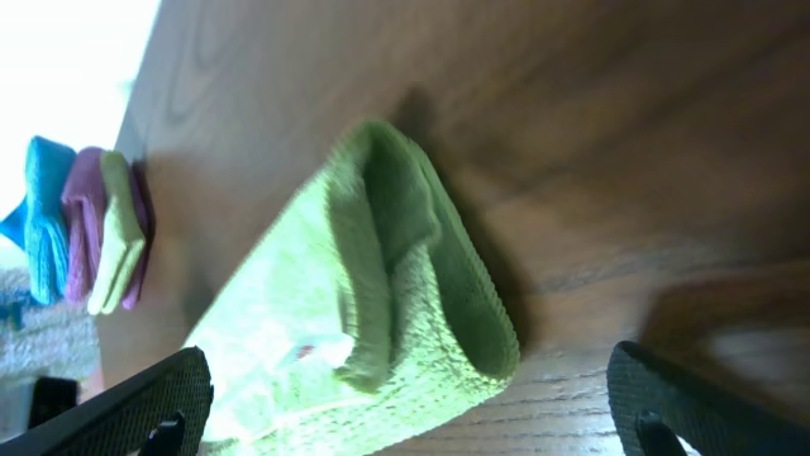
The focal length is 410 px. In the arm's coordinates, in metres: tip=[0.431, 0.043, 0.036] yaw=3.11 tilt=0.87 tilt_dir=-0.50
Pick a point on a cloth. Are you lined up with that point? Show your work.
Cloth: pixel (394, 267)
Where the gripper would land if it went straight down: (487, 341)
Offset right in the picture ~ -0.031 m
Offset up in the picture ~ 0.018 m
Picture right, in the arm's axes = (cos(yaw), sin(yaw)) = (cos(3.11), sin(3.11)) = (-1.000, 0.032)
Picture up, in the arm's axes = (-sin(yaw), cos(yaw)) = (-0.032, -1.000)
Move = offset right * picture right + offset up * picture up = -0.031 * (-1.000, 0.032) + 0.018 * (-0.032, -1.000) = (0.030, -0.019) m
Target = tip + move = (0.431, 0.043) + (0.030, -0.019) = (0.461, 0.024) m
Length of the move = sqrt(0.030**2 + (-0.019)**2) = 0.036 m
Lined up (within 0.02 m)? 0.036 >= 0.02, so no
